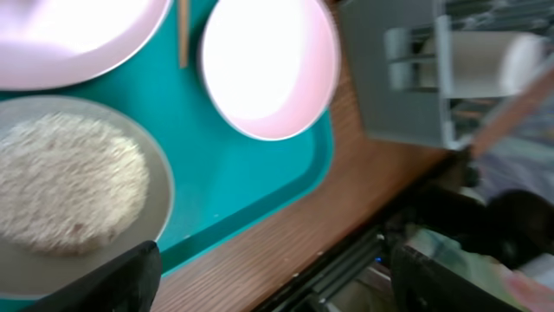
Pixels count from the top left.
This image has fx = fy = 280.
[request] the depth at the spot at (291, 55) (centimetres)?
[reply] It's roughly 25.5 centimetres from the lens.
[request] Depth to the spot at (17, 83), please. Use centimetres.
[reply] 16.3 centimetres.
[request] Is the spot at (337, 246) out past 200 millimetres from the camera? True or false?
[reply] true
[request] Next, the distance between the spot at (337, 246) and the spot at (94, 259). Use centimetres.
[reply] Just about 28.2 centimetres.
